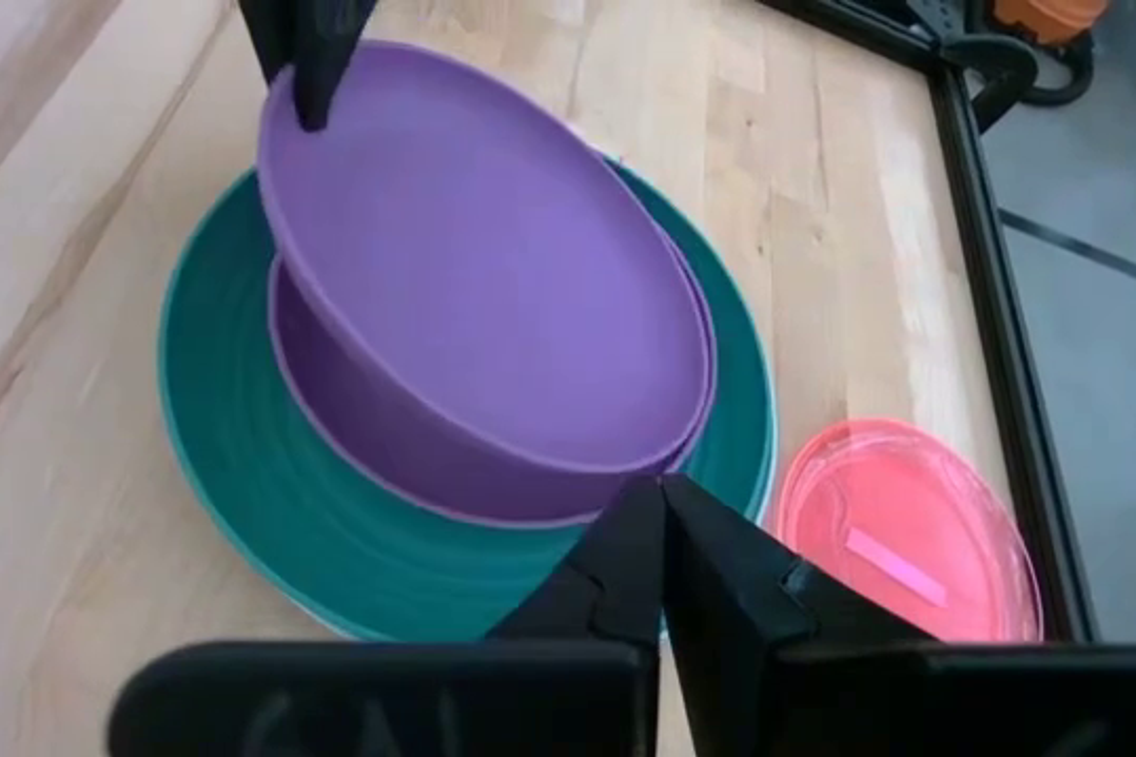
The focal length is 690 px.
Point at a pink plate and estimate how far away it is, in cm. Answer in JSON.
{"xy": [903, 536], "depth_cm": 35.9}
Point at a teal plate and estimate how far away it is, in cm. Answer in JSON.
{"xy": [228, 401], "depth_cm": 25.2}
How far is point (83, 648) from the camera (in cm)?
22.4
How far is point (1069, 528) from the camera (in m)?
0.379
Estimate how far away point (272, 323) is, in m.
0.254
